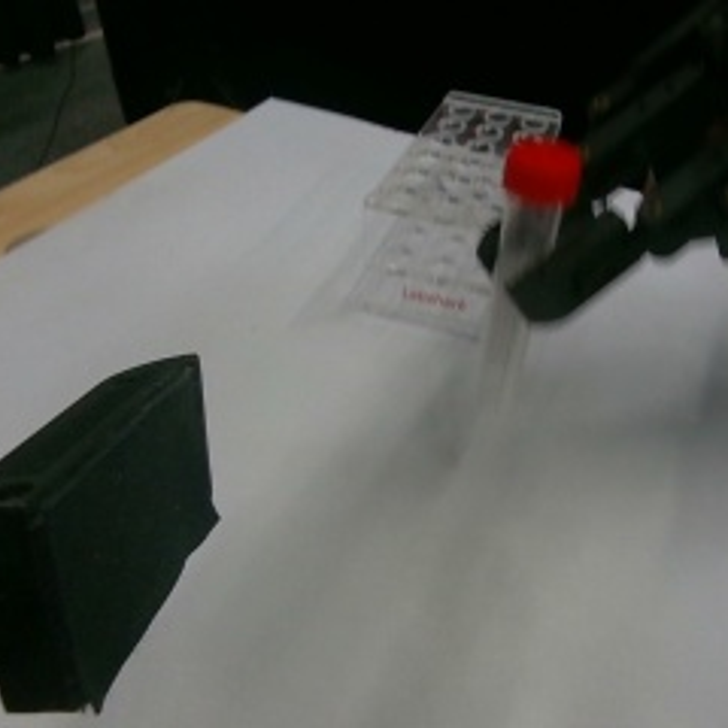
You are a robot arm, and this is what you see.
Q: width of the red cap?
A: 2.1 centimeters
